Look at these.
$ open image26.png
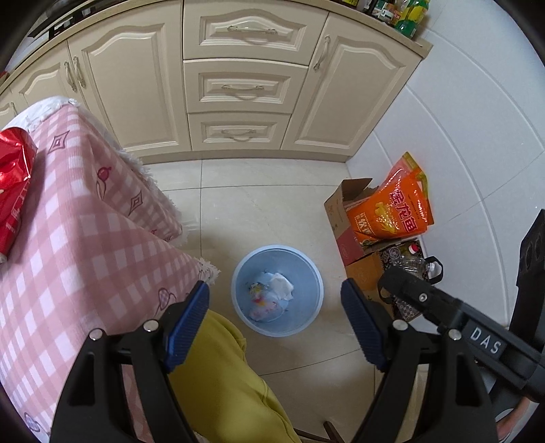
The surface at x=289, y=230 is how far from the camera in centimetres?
89 cm
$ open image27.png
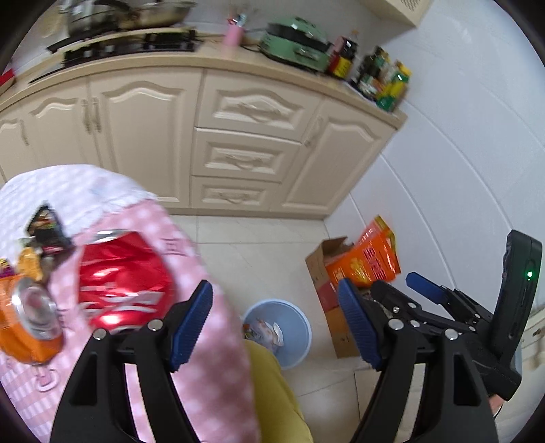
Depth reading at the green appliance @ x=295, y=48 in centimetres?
53 cm
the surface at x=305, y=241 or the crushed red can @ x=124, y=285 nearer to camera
the crushed red can @ x=124, y=285
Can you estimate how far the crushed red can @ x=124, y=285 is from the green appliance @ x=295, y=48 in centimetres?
81 cm
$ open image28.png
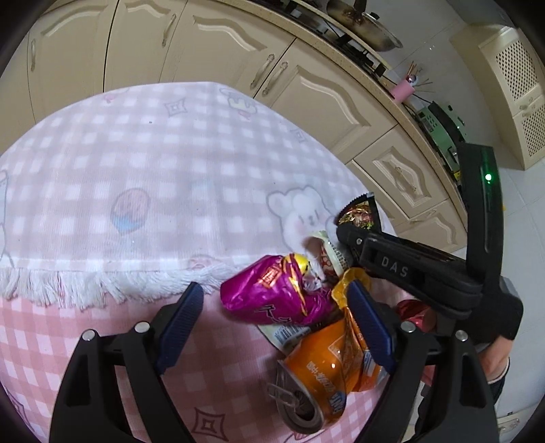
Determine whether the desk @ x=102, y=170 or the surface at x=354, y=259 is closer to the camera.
the desk @ x=102, y=170
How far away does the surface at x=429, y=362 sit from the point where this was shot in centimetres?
5 cm
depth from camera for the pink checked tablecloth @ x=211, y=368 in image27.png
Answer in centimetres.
15 cm
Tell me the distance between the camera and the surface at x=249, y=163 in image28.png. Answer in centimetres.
18 cm
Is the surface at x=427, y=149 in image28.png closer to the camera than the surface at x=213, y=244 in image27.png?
yes
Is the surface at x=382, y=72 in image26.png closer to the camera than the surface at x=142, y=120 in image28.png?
no
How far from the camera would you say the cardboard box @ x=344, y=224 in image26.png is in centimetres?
79 cm
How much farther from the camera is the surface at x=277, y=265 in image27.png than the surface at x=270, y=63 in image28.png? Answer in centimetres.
56 cm
